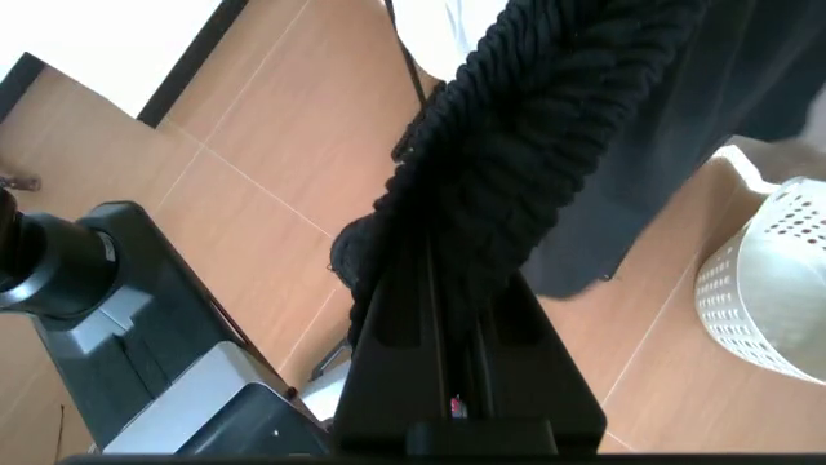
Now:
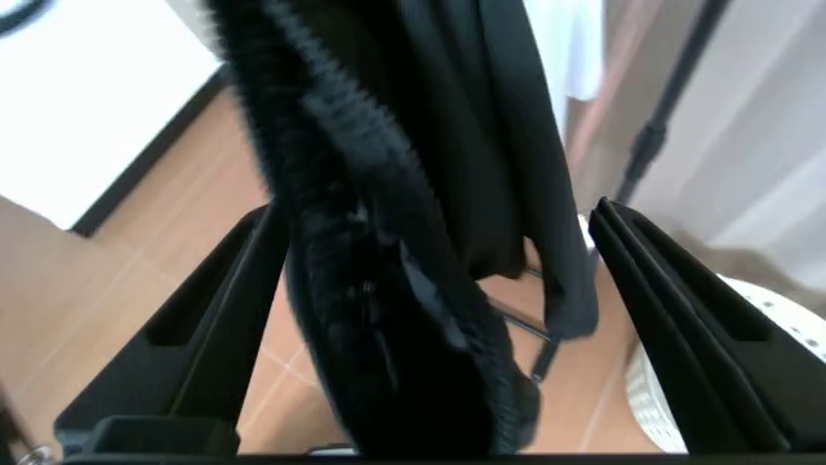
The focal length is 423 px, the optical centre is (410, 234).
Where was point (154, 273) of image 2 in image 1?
[223, 163]
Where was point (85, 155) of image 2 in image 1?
[144, 40]
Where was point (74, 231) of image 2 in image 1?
[142, 121]
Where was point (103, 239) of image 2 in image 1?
[169, 129]
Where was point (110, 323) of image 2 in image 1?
[187, 210]
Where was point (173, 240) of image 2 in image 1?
[238, 131]
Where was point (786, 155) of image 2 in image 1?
out of view
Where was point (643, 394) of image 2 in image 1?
[721, 294]
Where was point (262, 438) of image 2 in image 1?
[338, 317]
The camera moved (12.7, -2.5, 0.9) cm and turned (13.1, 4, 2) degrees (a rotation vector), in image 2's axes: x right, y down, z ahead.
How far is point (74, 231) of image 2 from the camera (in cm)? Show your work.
In image 1: (142, 121)
Lens distortion: small
Corrected for the turn = (142, 121) rotated by (-13.1, -4, -2) degrees = (106, 227)
Shift in x = 106 - 74 = 32 px
Pixels from centre = 106 - 410 = -304 px
Depth = (focal length * move right - pixels from centre * move ahead) / shift = (423 * 12.7 - (-304) * 0.9) / 32 = (5372.1 - (-273.6)) / 32 = 5645.7 / 32 = 176.4 cm
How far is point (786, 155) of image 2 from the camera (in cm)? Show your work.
In image 1: out of view, so can't triangulate
Depth by eye ~ 72.3 cm
